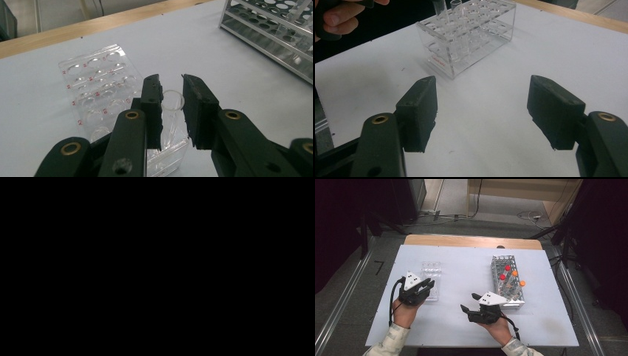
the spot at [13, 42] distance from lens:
37.8 centimeters
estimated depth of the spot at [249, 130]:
6.3 centimeters
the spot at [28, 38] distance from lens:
39.0 centimeters
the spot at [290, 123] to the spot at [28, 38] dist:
53.2 centimeters
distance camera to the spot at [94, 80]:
18.8 centimeters
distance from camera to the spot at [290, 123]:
23.5 centimeters
